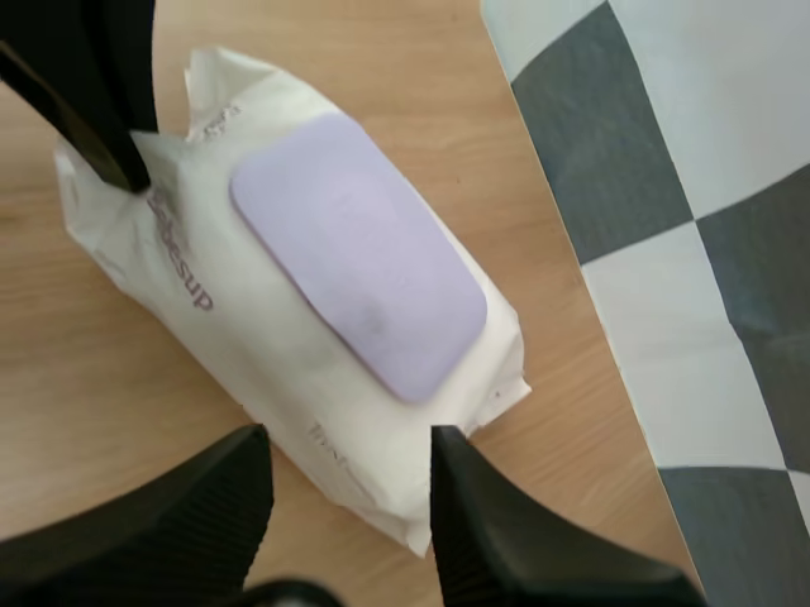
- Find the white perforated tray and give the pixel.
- I don't see a white perforated tray.
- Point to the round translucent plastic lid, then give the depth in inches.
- No round translucent plastic lid in view, so I can't say.
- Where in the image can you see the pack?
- 291,392
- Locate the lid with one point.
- 361,253
